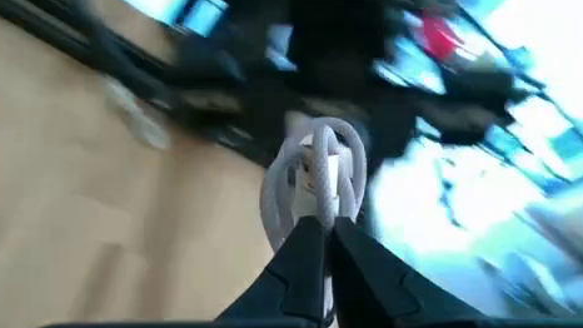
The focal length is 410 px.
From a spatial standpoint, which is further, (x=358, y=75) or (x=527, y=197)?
(x=527, y=197)

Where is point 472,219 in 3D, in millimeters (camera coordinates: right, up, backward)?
(1493, -460, -3331)

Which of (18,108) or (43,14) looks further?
(43,14)

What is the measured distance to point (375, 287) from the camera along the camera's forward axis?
6.7cm

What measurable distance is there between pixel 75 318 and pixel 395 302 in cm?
38.9

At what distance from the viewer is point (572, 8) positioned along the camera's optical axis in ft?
10.447

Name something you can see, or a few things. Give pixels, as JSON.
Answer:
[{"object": "coiled white USB cable", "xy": [317, 175]}]

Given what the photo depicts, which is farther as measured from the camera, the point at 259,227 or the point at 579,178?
the point at 579,178

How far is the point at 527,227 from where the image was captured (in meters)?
3.665

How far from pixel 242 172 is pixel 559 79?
3820 mm

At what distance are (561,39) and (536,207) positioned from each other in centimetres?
147.6

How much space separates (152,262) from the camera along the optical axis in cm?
44.3

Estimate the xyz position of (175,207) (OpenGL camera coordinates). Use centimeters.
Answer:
(-14.4, -5.4, -50.4)

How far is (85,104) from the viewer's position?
49.9 cm

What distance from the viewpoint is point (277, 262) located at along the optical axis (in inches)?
3.03

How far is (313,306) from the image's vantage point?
0.062 meters

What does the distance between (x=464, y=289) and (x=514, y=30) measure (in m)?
2.237

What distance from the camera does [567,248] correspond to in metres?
3.394
